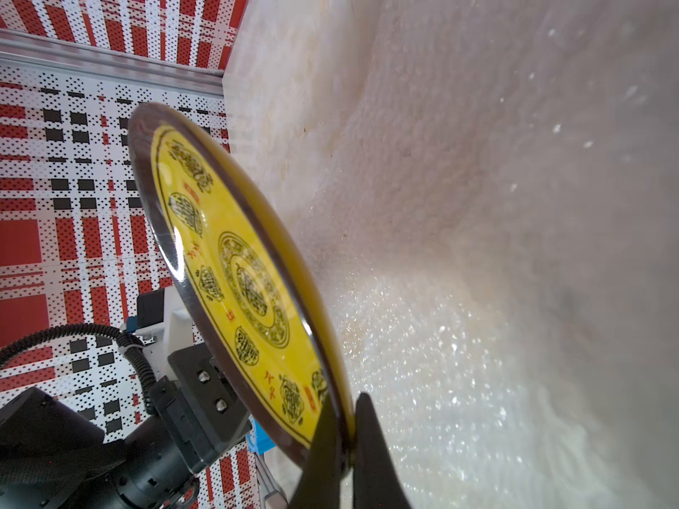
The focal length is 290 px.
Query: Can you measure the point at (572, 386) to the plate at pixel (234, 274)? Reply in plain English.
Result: Around 0.159 m.
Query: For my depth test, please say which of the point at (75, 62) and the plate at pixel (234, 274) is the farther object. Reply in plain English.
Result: The point at (75, 62) is the more distant one.
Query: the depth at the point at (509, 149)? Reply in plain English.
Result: 0.130 m from the camera.
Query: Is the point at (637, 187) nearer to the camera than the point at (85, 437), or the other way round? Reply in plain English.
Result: It looks like the point at (637, 187) is nearer.
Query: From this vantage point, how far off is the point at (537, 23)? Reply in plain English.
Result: It's about 0.116 m away.
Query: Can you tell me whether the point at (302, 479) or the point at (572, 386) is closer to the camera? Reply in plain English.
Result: Pretty sure it's the point at (302, 479).
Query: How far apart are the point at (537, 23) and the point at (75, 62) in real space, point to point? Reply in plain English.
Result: Roughly 0.673 m.
